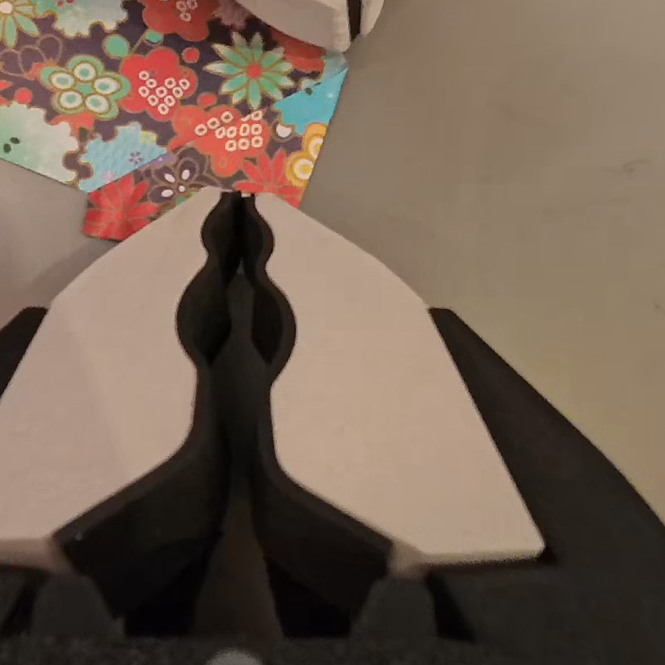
So how far is the surface at (x=575, y=441) from the surface at (x=30, y=610) in mm?

62 mm

Less than 200 mm between the lens and the surface at (x=468, y=118)?

Yes

Give me the depth of the surface at (x=575, y=441). (in mm)

82 mm

farther from camera: the surface at (x=30, y=610) than the surface at (x=136, y=291)?

No

Can you estimate how far the surface at (x=468, y=118) is from the surface at (x=389, y=570) in mm?

117 mm

